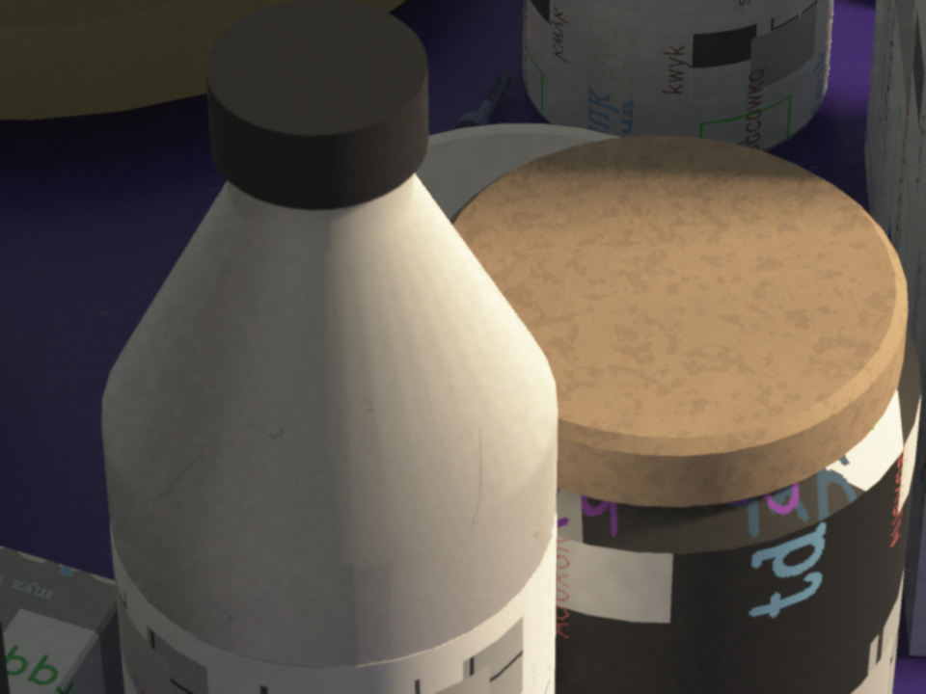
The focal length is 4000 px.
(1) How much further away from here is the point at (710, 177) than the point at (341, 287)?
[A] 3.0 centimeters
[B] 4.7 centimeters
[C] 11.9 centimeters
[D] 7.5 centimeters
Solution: [C]
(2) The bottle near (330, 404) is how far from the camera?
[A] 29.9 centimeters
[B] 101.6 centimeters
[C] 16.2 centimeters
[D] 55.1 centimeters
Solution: [D]
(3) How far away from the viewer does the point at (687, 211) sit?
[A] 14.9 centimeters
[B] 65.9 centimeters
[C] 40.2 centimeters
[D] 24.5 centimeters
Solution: [B]
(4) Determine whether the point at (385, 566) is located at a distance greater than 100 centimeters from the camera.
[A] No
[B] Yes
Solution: [A]
